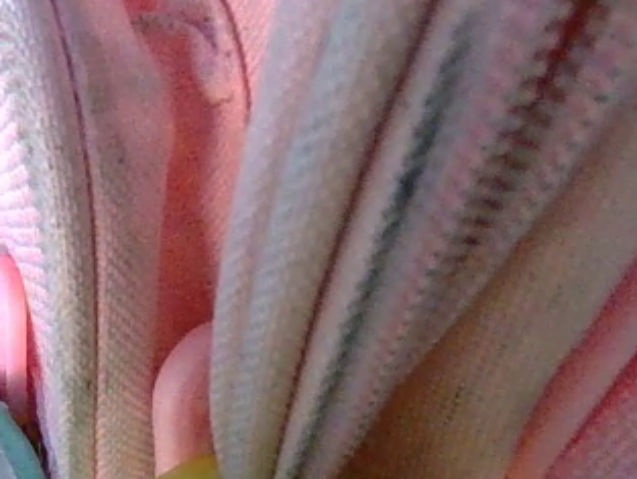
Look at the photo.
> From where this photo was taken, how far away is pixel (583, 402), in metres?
That's 0.089 metres.
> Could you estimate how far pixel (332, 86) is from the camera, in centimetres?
6.8 centimetres.
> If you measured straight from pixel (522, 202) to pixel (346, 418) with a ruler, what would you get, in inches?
I get 1.1 inches.
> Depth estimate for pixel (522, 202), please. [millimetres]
Roughly 72 millimetres.
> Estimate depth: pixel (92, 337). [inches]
4.7 inches or so.
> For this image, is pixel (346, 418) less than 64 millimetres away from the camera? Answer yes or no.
No
